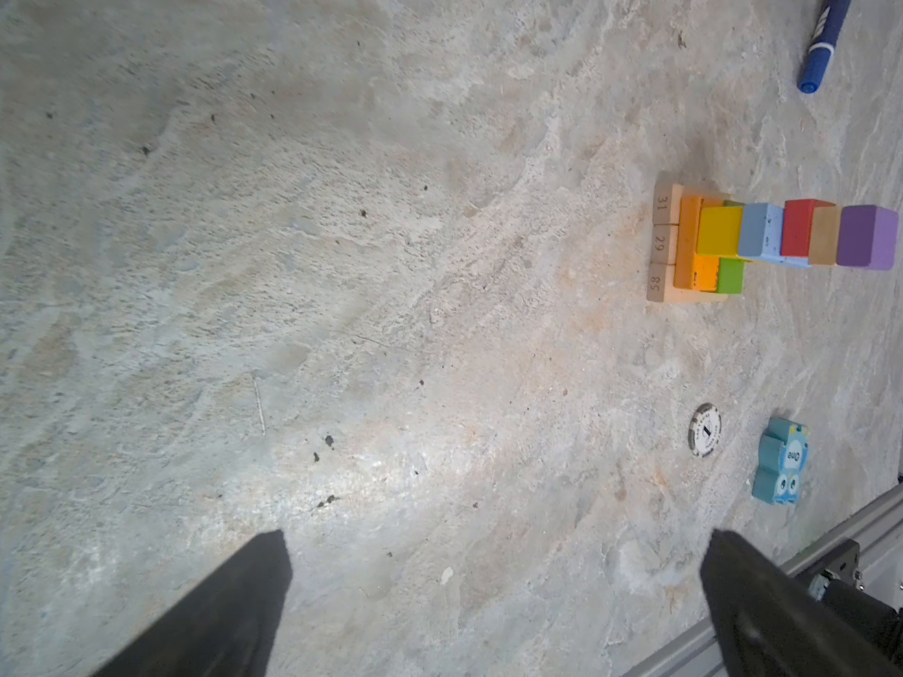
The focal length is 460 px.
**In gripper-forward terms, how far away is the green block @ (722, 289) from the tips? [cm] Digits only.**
22.3

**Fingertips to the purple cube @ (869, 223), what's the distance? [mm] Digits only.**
255

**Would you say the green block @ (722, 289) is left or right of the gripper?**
right

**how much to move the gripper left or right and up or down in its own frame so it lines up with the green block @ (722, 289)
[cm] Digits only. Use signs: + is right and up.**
16.1, -5.4

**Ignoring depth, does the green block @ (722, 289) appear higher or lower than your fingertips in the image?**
higher

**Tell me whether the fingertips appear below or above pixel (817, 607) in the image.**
above

